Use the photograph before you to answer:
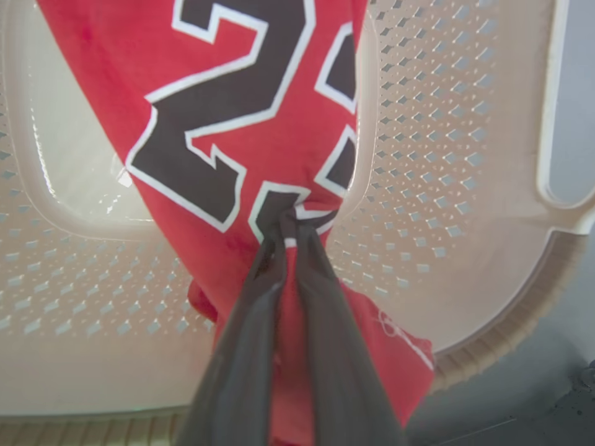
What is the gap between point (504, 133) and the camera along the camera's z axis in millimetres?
151

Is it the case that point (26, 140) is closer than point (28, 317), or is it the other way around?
point (28, 317)

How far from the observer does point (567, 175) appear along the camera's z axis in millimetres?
302

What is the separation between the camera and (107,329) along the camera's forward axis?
0.138 meters

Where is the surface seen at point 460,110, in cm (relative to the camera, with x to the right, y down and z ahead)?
(9.6, -6.6, 17.7)

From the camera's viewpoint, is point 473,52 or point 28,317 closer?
point 28,317

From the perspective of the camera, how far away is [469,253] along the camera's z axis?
159 millimetres

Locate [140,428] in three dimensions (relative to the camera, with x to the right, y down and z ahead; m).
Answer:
(-0.051, 0.066, 0.098)

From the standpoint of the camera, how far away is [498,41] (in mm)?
148

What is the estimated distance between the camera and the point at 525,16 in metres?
0.133

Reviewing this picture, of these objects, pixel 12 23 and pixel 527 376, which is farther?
pixel 527 376

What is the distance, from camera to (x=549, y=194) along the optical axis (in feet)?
0.431

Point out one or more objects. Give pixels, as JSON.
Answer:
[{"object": "red jersey", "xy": [250, 93]}]

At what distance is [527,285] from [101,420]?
0.556 ft

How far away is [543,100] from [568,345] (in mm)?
377

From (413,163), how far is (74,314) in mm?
218

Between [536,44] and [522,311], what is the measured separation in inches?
4.68

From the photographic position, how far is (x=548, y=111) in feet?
0.430
